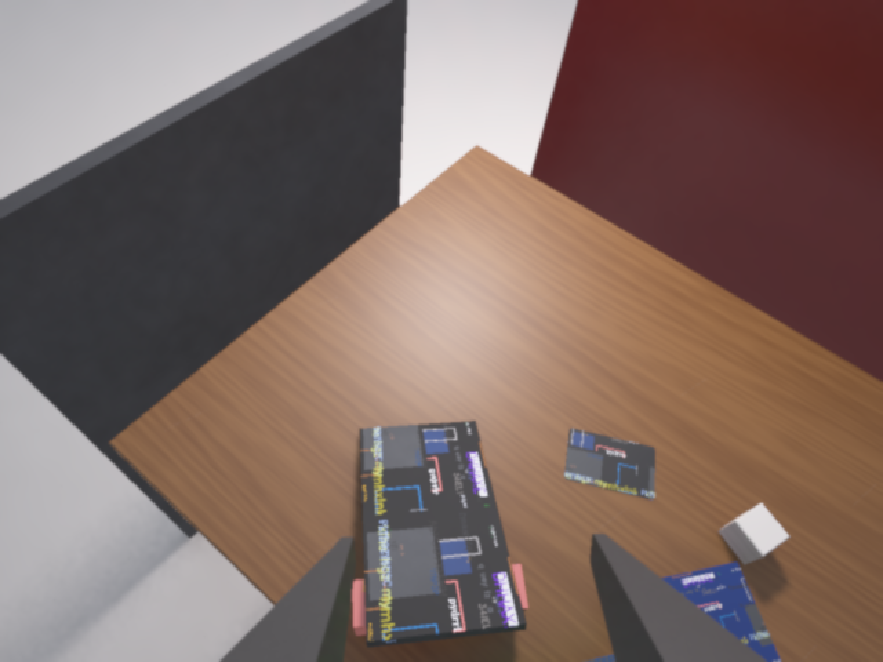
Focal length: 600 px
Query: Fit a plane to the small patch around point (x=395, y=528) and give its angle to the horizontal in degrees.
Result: 21
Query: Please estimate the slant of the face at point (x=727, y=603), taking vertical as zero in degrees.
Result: 90
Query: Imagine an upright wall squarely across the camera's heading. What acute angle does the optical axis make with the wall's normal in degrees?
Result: 56
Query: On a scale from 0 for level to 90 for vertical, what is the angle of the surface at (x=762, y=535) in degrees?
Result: 0
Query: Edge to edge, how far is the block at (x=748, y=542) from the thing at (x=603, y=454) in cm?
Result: 6.2
